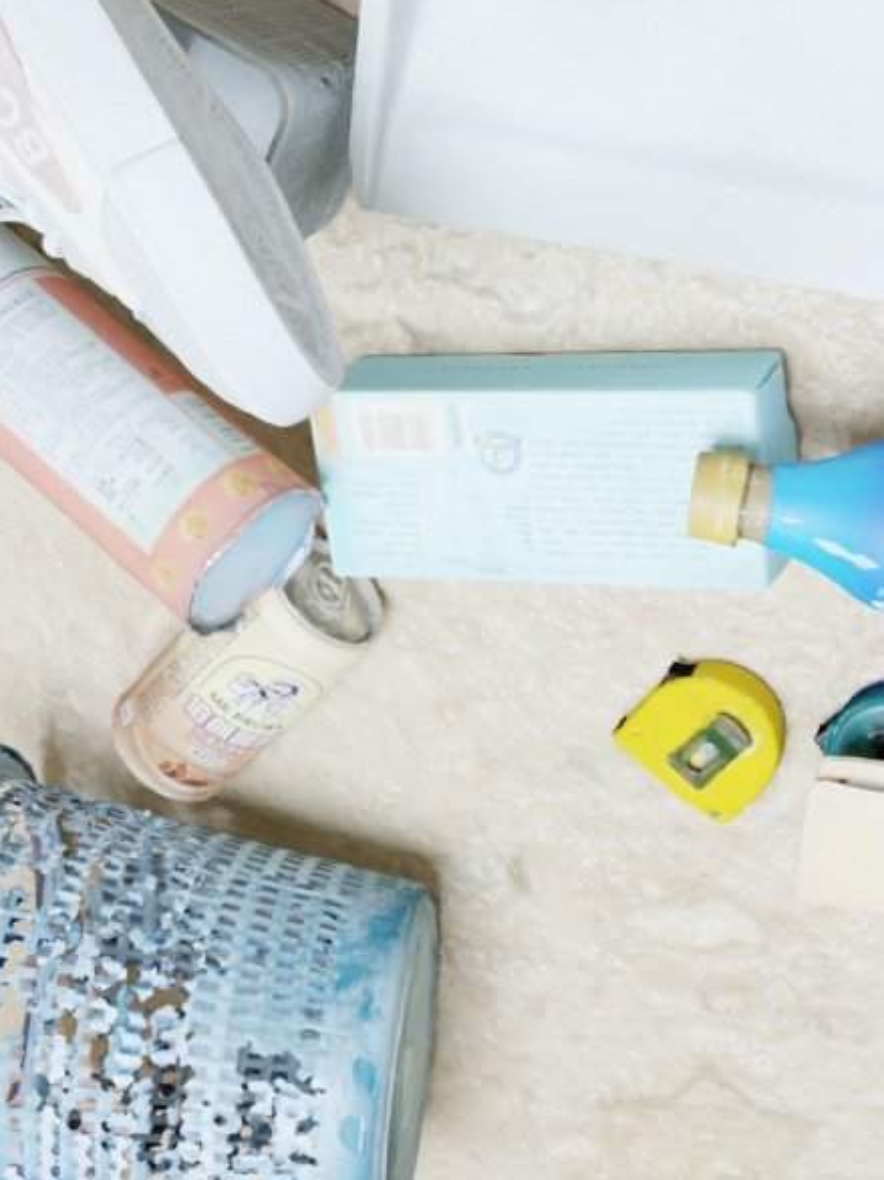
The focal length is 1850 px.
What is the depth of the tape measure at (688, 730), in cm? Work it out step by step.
Opposite edges: (656, 685), (769, 783)
Real size ≈ 5.8 cm
Size in pixels = √((769 − 656)² + (783 − 685)²) = 150 px
Distance = focal length × real size ÷ size in pixels = 1850 × 5.8 ÷ 150 = 71.5 cm
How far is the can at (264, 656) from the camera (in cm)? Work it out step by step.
Opposite edges: (144, 786), (370, 579)
Real size ≈ 12.4 cm
Size in pixels = √((370 − 144)² + (786 − 579)²) = 306 px
Distance = focal length × real size ÷ size in pixels = 1850 × 12.4 ÷ 306 = 75.0 cm
